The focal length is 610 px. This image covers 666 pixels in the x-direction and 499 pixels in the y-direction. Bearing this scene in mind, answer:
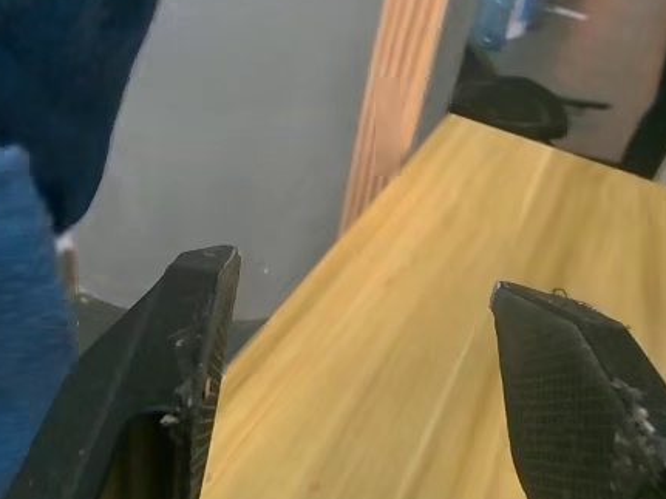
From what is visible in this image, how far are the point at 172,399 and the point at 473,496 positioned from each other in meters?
0.238

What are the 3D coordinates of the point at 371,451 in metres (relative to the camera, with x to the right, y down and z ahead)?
(0.018, 0.095, 0.283)

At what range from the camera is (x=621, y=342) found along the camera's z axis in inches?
2.92

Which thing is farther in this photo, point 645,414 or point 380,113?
point 380,113

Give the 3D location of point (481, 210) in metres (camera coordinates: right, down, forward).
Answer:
(0.111, -0.029, 0.459)

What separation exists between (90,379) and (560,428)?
0.057 meters

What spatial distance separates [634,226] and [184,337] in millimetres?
449

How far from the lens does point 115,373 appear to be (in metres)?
0.064

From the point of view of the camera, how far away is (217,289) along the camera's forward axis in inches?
3.13

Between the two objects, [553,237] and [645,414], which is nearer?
[645,414]

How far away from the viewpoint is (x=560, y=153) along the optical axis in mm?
553

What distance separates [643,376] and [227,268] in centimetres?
5.5

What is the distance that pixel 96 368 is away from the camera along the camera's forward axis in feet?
0.216

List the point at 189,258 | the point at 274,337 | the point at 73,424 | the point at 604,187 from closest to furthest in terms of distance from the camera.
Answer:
the point at 73,424, the point at 189,258, the point at 274,337, the point at 604,187

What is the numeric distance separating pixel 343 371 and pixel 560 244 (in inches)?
7.75

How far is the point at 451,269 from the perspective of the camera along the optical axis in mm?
398

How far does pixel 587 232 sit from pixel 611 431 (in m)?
0.404

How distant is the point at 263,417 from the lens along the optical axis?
29.4 centimetres

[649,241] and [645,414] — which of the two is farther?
[649,241]

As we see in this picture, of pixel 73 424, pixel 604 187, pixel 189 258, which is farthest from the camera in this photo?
pixel 604 187

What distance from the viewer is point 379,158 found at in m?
0.533

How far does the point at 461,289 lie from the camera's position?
1.250 feet

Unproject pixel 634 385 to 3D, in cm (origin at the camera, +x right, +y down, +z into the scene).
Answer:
(3.4, 1.5, 6.8)
